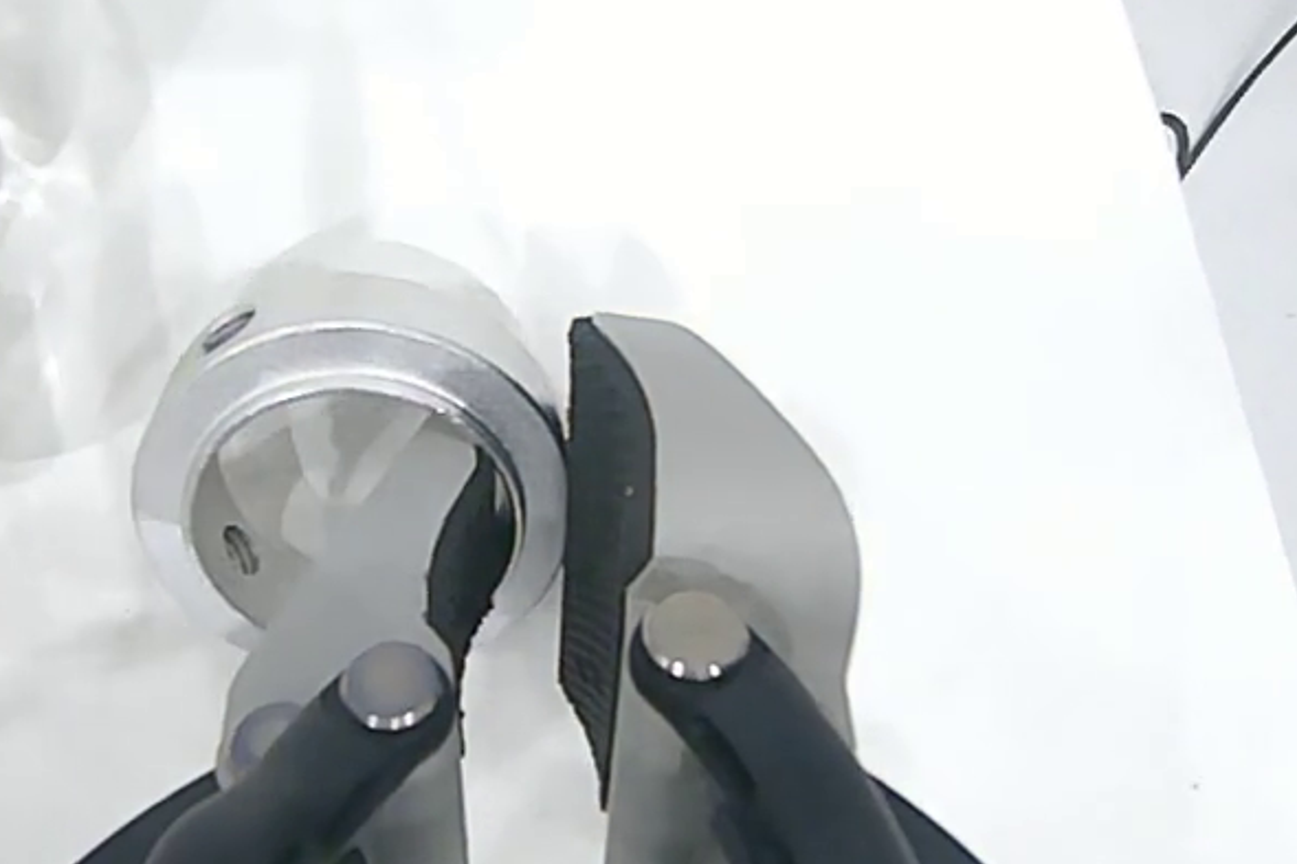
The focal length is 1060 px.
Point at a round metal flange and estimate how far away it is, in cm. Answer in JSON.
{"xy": [326, 366], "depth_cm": 11.3}
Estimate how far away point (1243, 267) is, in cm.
81.0
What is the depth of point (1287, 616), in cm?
15.3
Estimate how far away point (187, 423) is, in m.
0.114
